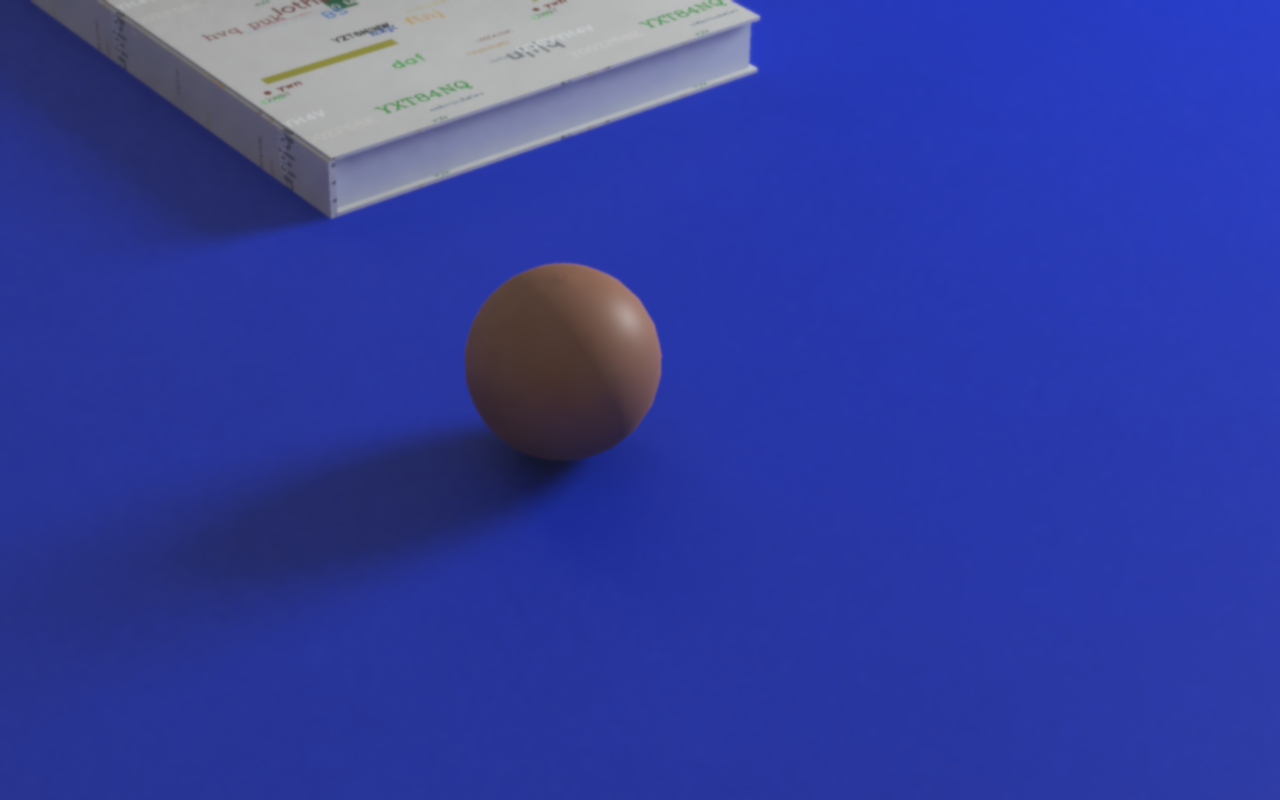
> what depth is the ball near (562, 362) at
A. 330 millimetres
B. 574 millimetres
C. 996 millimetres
B
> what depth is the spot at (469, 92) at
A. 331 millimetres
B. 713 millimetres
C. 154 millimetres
B
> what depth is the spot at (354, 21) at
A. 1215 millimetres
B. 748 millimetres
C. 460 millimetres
B
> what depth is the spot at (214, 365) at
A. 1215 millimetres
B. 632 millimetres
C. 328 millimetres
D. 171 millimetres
B
